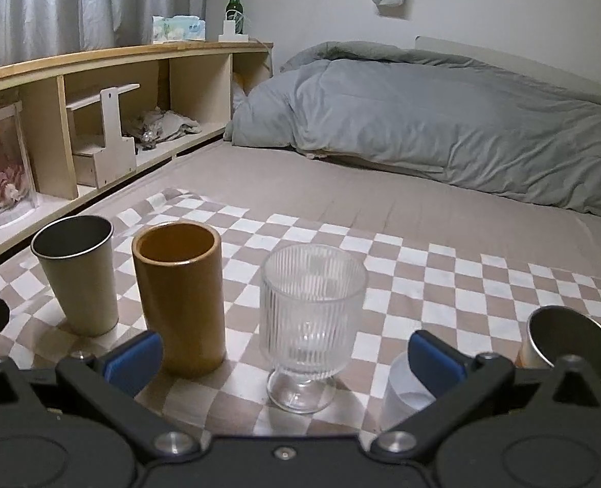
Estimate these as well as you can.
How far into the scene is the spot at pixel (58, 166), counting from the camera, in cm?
62.9 cm.

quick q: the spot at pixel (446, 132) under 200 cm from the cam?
Yes.

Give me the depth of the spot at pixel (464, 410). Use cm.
6.5 cm.

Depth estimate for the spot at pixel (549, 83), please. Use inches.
43.8 in.

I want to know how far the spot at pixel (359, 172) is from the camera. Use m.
1.054 m.

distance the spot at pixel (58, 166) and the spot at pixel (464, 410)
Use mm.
780 mm.

